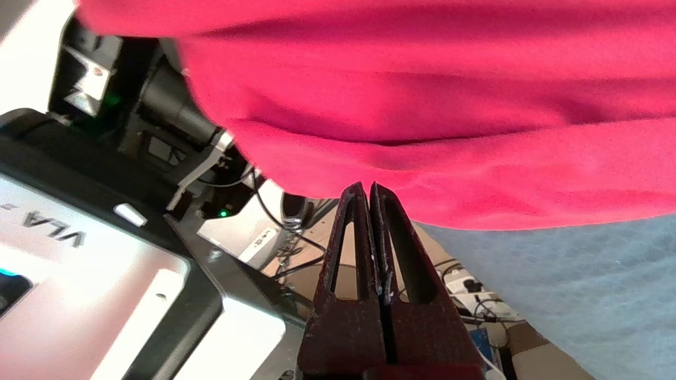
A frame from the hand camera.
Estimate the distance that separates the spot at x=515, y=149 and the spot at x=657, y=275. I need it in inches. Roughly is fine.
about 4in
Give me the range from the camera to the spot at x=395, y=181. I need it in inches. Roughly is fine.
about 5in
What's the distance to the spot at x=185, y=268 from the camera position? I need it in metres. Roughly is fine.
about 0.25m
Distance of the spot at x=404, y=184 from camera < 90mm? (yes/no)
no
